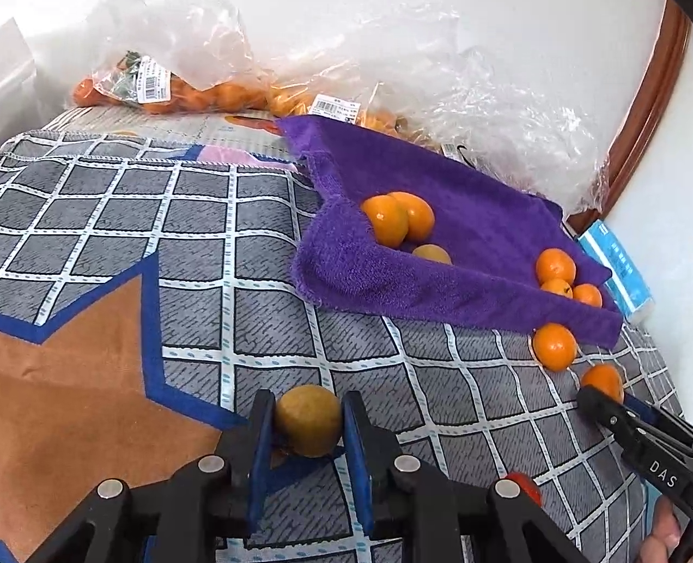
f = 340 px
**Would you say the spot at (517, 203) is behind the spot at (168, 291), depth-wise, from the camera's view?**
yep

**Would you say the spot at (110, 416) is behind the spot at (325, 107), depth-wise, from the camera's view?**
nope

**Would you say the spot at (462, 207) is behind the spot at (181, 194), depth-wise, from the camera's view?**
yep

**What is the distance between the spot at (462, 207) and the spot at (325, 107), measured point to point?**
192 mm

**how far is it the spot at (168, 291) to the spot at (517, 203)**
409 mm

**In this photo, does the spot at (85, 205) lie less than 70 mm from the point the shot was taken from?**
nope

